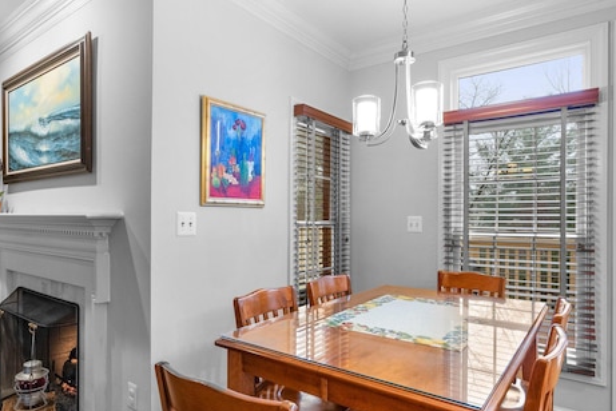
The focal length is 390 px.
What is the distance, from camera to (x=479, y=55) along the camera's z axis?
111 inches

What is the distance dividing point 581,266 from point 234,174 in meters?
2.15

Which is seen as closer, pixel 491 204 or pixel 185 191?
pixel 185 191

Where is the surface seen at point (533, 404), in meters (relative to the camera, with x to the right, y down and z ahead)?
(0.56, 0.49, 0.94)

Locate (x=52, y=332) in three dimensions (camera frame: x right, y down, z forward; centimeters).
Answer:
(-153, 77, 231)

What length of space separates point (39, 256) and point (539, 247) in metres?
3.17

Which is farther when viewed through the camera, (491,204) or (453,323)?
(491,204)

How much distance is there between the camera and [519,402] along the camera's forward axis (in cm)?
159

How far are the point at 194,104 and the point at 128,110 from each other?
316 mm

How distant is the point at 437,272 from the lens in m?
2.66

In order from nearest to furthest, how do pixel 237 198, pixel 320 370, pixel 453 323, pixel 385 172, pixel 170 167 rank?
pixel 320 370 < pixel 453 323 < pixel 170 167 < pixel 237 198 < pixel 385 172

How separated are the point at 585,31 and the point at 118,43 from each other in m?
2.68

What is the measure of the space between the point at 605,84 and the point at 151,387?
9.80 ft

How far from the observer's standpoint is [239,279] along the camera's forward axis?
2.31 meters

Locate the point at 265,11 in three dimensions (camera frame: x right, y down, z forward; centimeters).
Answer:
(-27, -120, 254)

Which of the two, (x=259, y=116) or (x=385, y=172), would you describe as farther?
(x=385, y=172)

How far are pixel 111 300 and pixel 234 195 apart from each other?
86 cm

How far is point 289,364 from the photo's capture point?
1242 mm

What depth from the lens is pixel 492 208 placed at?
2684 millimetres

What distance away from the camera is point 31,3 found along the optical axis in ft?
8.36

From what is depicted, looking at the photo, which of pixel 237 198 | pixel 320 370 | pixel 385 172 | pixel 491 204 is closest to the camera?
pixel 320 370

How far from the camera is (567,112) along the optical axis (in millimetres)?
2445

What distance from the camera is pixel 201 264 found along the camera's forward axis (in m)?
2.06
